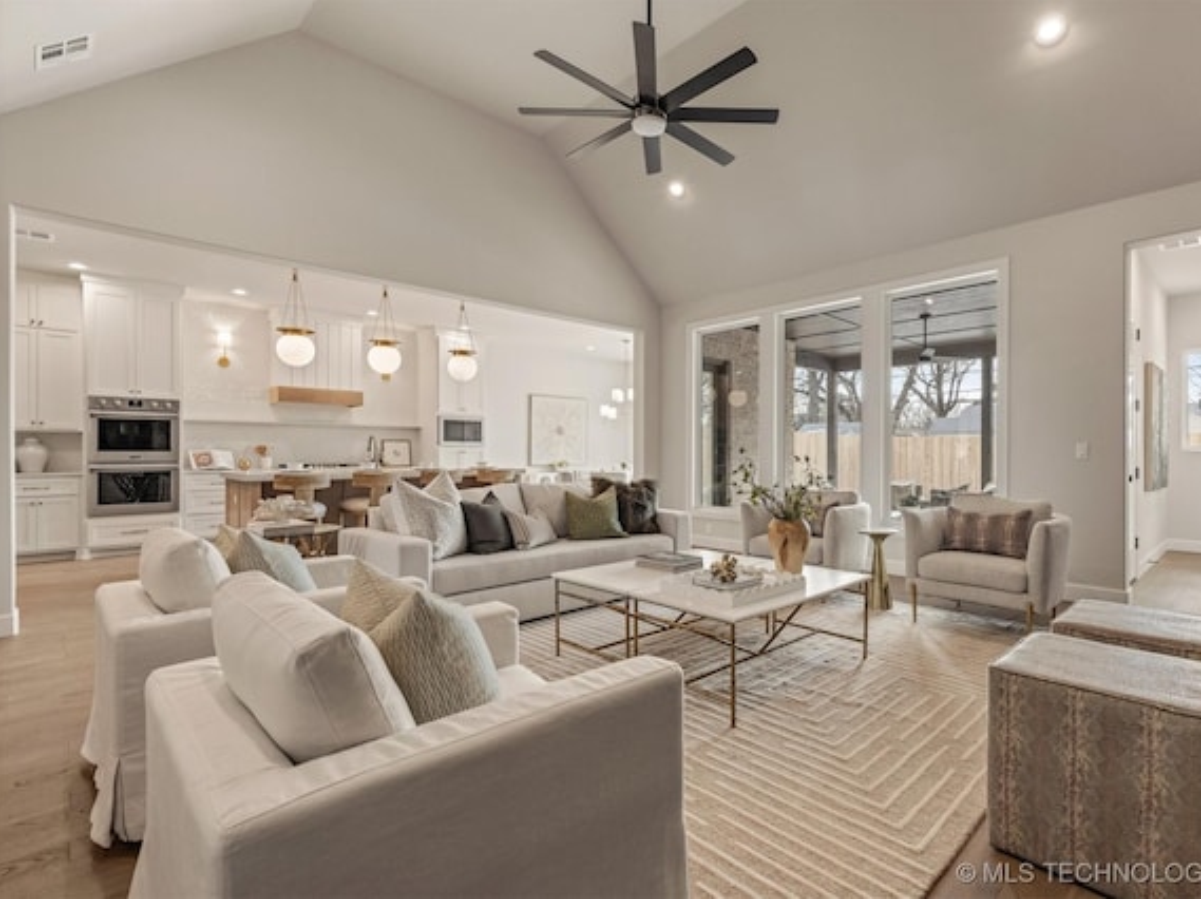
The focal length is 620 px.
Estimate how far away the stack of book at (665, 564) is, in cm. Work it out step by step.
Opposite edges: (635, 560), (703, 565)
Real size ≈ 38.8 cm
Size in the image = √((703 − 635)² + (565 − 560)²) = 68 px
Depth = focal length × real size ÷ size in the image = 620 × 38.8 ÷ 68 = 353.8 cm
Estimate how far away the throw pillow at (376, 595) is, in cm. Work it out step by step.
Opposite edges: (356, 559), (421, 587)
Real size ≈ 16.5 cm
Size in the image = √((421 − 356)² + (587 − 559)²) = 71 px
Depth = focal length × real size ÷ size in the image = 620 × 16.5 ÷ 71 = 144.1 cm
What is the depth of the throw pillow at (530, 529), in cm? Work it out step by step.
Opposite edges: (503, 509), (557, 538)
Real size ≈ 41.4 cm
Size in the image = √((557 − 503)² + (538 − 509)²) = 61 px
Depth = focal length × real size ÷ size in the image = 620 × 41.4 ÷ 61 = 420.8 cm
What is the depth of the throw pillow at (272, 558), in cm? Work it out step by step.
Opposite edges: (227, 559), (317, 586)
Real size ≈ 32.1 cm
Size in the image = √((317 − 227)² + (586 − 559)²) = 94 px
Depth = focal length × real size ÷ size in the image = 620 × 32.1 ÷ 94 = 211.7 cm
